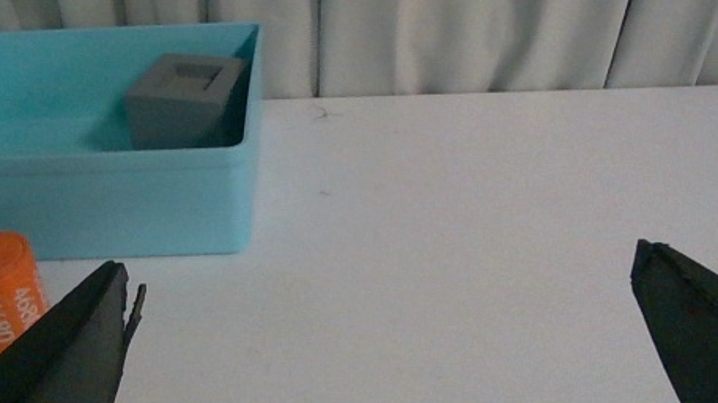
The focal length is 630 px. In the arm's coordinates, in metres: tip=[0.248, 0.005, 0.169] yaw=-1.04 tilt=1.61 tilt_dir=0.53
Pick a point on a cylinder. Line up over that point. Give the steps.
Cylinder: pixel (0, 292)
Spot straight below the gripper: below the picture
Gap right in the picture: about -0.189 m
Gap up in the picture: about 0.196 m
Picture right, in the arm's axes = (cos(yaw), sin(yaw)) = (cos(-1.04), sin(-1.04)) = (0.506, -0.862)
Picture up, in the arm's axes = (-sin(yaw), cos(yaw)) = (0.862, 0.506)
Move = gap right * picture right + gap up * picture up = -0.189 * (0.506, -0.862) + 0.196 * (0.862, 0.506) = (0.073, 0.262) m
New position = tip + move = (0.248, 0.005) + (0.073, 0.262) = (0.321, 0.267) m
Distance to move = sqrt(0.073^2 + 0.262^2) = 0.272 m
Already lined up (within 0.02 m)? 0.272 >= 0.02, so no
